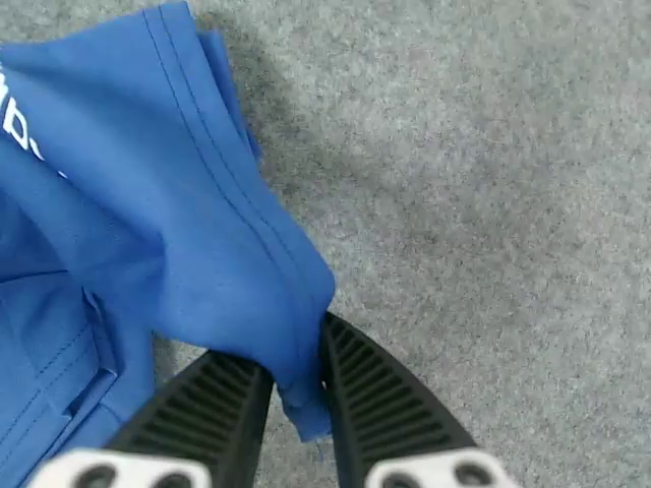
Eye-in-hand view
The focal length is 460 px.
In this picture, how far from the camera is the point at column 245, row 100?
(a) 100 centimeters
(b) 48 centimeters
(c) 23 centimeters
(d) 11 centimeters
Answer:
c
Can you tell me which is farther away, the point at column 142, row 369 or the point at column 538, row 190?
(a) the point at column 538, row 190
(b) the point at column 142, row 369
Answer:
a
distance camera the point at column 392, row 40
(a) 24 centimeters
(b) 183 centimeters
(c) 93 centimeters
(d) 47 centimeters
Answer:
a
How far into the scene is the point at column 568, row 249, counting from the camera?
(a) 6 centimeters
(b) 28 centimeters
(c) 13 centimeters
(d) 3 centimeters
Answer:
b
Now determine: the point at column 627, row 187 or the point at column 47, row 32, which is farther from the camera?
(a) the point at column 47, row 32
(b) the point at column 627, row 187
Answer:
b
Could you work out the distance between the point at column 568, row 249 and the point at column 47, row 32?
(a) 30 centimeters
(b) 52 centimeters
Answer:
a
